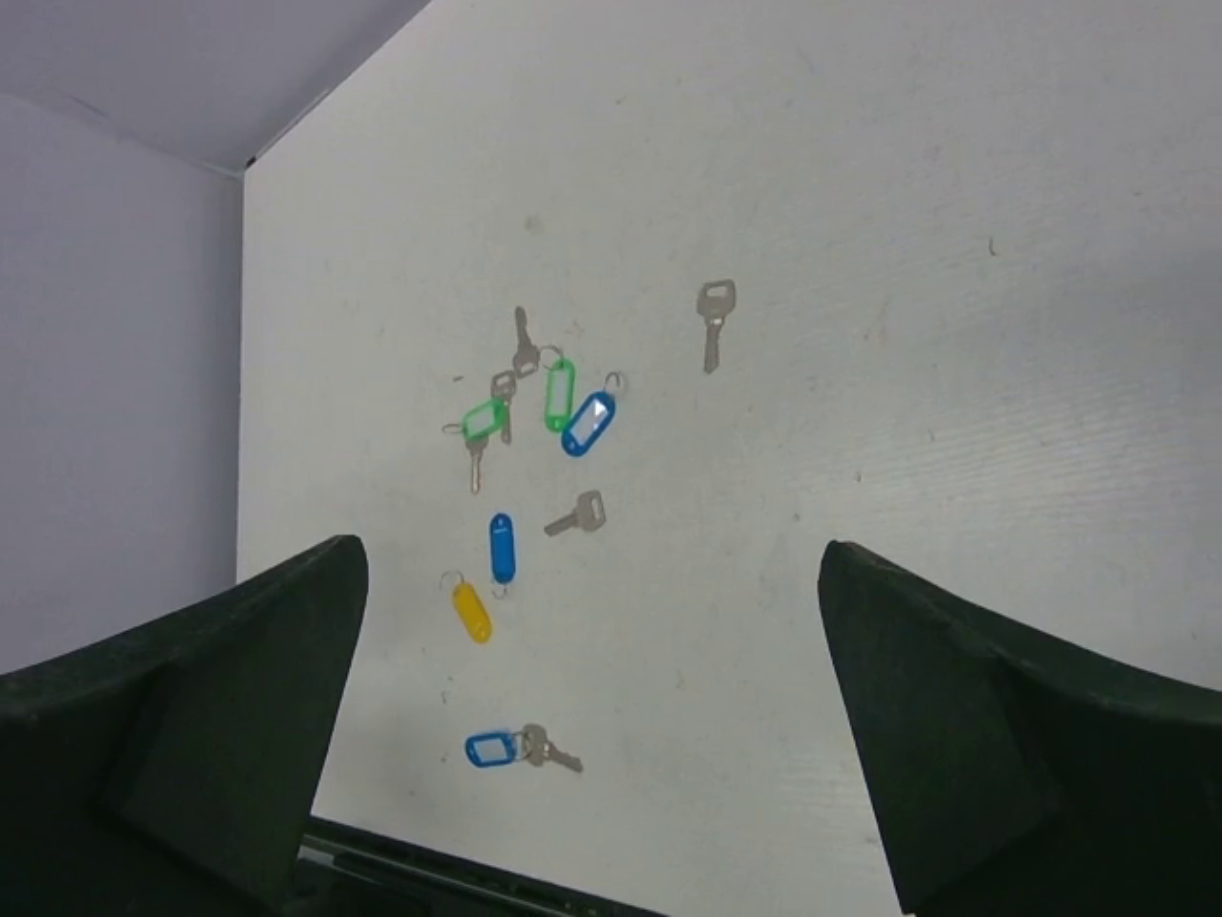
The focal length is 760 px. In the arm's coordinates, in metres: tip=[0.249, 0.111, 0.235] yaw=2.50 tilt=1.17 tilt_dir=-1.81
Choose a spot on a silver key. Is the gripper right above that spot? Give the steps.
Silver key: pixel (718, 297)
Spot straight below the gripper: (969, 560)
Offset right in the image ≈ -0.124 m
Offset up in the image ≈ 0.147 m
Image right, in the arm's axes = (cos(yaw), sin(yaw)) = (cos(2.50), sin(2.50)) = (-0.801, 0.598)
Image up, in the arm's axes = (-sin(yaw), cos(yaw)) = (-0.598, -0.801)
Move = offset right * image right + offset up * image up = -0.124 * (-0.801, 0.598) + 0.147 * (-0.598, -0.801) = (0.011, -0.192) m
Goal = tip + move = (0.249, 0.111) + (0.011, -0.192) = (0.260, -0.081) m
Length of the move = sqrt(0.011^2 + (-0.192)^2) = 0.192 m
Lined up (within 0.02 m)? 0.192 >= 0.02, so no
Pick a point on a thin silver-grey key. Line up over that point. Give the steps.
Thin silver-grey key: pixel (503, 383)
Spot straight below the gripper: (969, 560)
Offset right in the image ≈ -0.307 m
Offset up in the image ≈ 0.127 m
Image right, in the arm's axes = (cos(yaw), sin(yaw)) = (cos(2.50), sin(2.50)) = (-0.801, 0.598)
Image up, in the arm's axes = (-sin(yaw), cos(yaw)) = (-0.598, -0.801)
Move = offset right * image right + offset up * image up = -0.307 * (-0.801, 0.598) + 0.127 * (-0.598, -0.801) = (0.170, -0.285) m
Goal = tip + move = (0.249, 0.111) + (0.170, -0.285) = (0.419, -0.174) m
Length of the move = sqrt(0.170^2 + (-0.285)^2) = 0.332 m
Already lined up (within 0.02 m)? 0.332 >= 0.02, so no
